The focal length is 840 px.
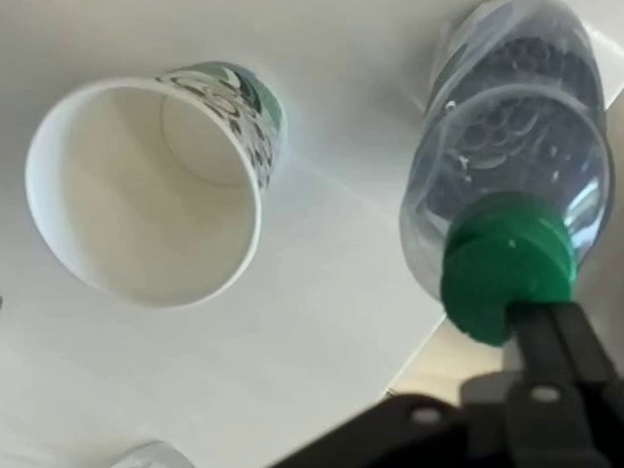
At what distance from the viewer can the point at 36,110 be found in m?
0.435

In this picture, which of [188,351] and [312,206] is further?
[188,351]

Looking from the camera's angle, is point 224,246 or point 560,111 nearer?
point 560,111

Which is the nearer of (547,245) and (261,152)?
(547,245)

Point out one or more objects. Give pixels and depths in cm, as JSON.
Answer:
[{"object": "green lid", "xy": [507, 261], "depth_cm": 18.5}]

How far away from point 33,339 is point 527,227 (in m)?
0.372

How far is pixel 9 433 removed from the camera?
0.521 m

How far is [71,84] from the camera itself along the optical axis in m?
0.426

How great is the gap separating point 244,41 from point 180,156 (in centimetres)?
6.5

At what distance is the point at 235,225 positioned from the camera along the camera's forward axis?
36.7cm

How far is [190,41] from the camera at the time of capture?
15.99 inches

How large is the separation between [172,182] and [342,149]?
0.083 m

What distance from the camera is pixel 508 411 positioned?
0.120m

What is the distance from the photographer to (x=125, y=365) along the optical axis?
1.594 feet

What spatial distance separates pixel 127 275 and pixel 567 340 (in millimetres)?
227

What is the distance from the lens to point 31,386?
504 mm

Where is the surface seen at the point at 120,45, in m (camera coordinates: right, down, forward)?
(-0.089, -0.089, 0.413)

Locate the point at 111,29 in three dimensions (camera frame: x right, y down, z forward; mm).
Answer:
(-93, -96, 411)
